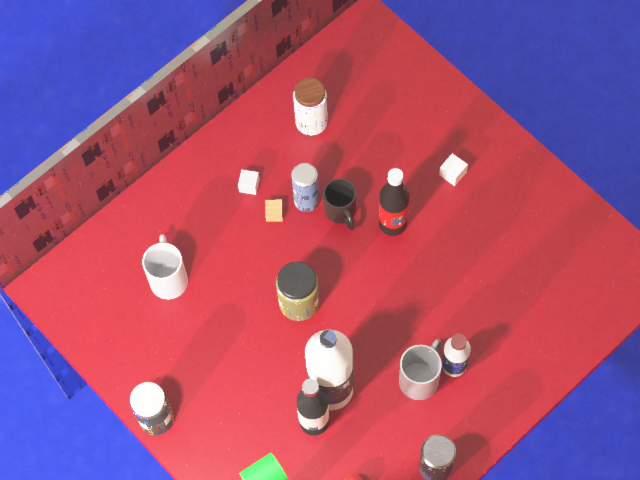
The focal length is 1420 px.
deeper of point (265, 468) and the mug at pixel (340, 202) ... mug at pixel (340, 202)
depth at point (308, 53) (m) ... 3.15
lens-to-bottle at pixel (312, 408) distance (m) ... 2.66
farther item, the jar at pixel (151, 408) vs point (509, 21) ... point (509, 21)
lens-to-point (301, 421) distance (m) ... 2.75
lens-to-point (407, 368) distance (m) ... 2.85
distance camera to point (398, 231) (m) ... 2.96
